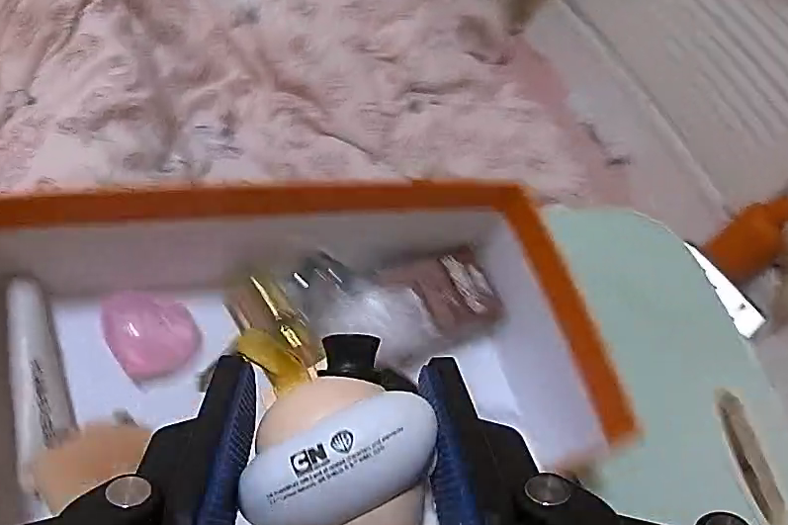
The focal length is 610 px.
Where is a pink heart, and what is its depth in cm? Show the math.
Location: (148, 338)
Endpoints: (140, 292), (165, 378)
Span in the image = √((165 - 140)² + (378 - 292)²) = 90 px
True span ≈ 3.7 cm
Depth = focal length × true span / span in the image = 610 × 3.7 / 90 = 25.1 cm
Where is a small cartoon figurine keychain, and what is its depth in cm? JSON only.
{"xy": [334, 467], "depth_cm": 9.7}
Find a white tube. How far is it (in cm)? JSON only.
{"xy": [38, 353], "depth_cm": 21.5}
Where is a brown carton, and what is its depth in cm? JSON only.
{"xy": [453, 294], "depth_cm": 27.7}
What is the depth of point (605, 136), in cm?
93.4
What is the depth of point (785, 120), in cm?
63.5
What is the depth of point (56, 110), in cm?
45.6
